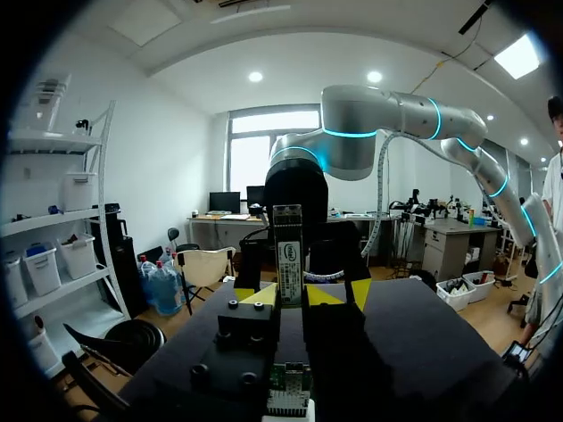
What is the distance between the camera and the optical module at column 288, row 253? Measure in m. 0.102
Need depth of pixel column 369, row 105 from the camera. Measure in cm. 23.6
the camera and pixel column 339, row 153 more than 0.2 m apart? yes
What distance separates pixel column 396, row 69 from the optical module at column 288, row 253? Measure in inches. 101.3
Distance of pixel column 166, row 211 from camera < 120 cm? no
